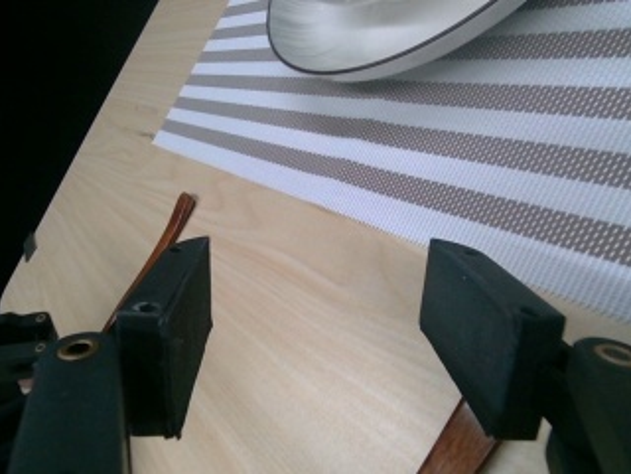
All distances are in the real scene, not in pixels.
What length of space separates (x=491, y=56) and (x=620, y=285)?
0.343 ft

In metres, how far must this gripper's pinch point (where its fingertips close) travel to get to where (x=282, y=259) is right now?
0.10

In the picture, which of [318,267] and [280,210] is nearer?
[318,267]

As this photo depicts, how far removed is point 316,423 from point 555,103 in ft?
0.49

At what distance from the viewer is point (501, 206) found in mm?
159

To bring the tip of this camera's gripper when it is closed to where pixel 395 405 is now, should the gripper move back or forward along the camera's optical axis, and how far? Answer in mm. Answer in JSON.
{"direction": "forward", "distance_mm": 42}

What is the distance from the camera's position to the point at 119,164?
0.40 metres

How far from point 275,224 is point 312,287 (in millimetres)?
48

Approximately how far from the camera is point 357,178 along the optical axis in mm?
204

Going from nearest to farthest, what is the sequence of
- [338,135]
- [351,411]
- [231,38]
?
[351,411] → [338,135] → [231,38]

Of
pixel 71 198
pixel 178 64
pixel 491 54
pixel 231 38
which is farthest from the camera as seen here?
pixel 71 198

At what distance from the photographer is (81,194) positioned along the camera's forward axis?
0.44 meters

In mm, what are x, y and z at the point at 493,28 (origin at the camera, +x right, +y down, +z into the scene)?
(75, -88, 188)

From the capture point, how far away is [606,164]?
5.64 inches

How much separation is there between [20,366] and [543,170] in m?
0.26

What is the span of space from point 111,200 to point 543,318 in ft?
1.27

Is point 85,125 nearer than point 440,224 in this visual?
No

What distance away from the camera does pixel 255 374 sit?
0.20 metres

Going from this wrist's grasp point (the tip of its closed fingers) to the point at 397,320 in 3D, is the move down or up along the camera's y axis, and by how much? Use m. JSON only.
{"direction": "down", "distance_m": 0.025}

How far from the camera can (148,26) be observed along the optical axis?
19.84 inches

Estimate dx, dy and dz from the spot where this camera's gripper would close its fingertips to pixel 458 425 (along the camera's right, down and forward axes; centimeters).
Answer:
(4.5, 5.1, 2.2)

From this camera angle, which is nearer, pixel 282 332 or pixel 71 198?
pixel 282 332

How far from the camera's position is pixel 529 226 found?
15.0cm

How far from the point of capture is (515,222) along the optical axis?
15.4 centimetres

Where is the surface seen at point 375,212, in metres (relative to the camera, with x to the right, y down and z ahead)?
(0.026, -0.011, 0.192)

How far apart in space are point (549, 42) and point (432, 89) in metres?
0.04

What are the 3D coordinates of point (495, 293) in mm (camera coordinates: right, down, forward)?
(31, 10, 78)
